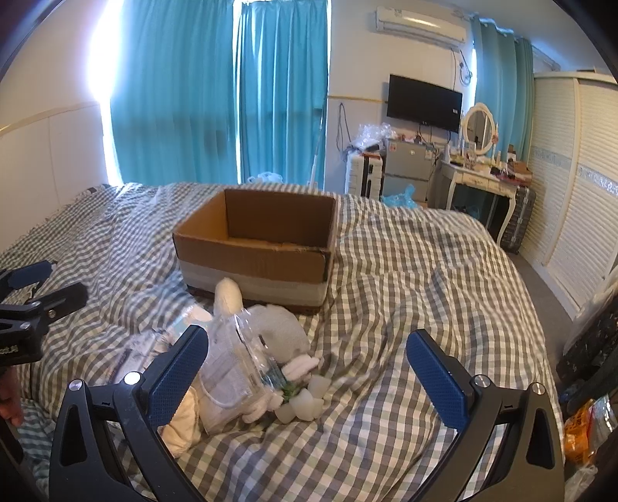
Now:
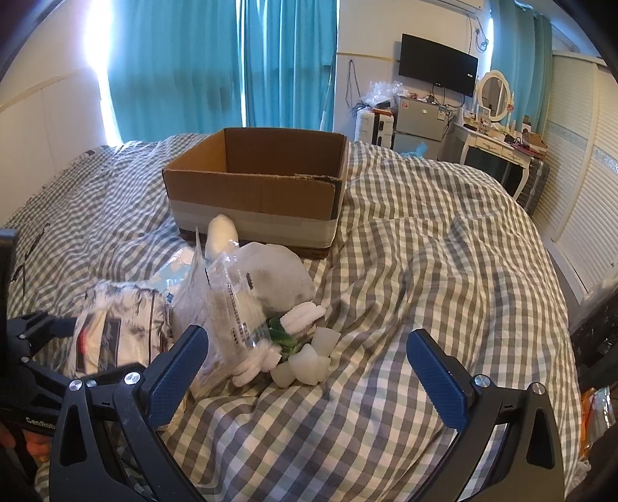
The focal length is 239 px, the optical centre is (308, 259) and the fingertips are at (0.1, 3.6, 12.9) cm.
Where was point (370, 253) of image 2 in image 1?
[357, 309]
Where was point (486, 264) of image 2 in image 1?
[462, 310]
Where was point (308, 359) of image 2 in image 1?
[305, 400]
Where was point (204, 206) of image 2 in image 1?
[211, 269]
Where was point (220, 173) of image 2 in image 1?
[226, 243]
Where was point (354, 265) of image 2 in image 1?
[343, 321]
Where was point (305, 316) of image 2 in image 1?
[302, 366]
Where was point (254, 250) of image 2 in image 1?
[258, 312]
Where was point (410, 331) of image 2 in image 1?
[390, 375]
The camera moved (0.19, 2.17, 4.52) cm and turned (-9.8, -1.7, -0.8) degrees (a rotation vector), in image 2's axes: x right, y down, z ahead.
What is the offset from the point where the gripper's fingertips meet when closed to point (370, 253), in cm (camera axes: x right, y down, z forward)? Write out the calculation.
In image 1: (357, 309)
Lens distortion: too large to triangulate
Estimated depth ≈ 27.1 cm
Right of the camera ≈ 7.3 cm
Down from the camera ≈ -0.7 cm
From the fingertips = (right, down, depth) - fingertips = (7.3, -0.7, 27.1) - (0.1, 3.6, 12.9) = (7.2, -4.3, 14.2) cm
Between the fingers? no
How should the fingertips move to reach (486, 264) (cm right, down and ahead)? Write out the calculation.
In image 1: (462, 310)
Lens distortion: too large to triangulate
Estimated depth ≈ 24.7 cm
Right of the camera ≈ 23.2 cm
Down from the camera ≈ 0.7 cm
From the fingertips = (right, down, depth) - fingertips = (23.2, 0.7, 24.7) - (0.1, 3.6, 12.9) = (23.1, -2.9, 11.8) cm
Between the fingers? no
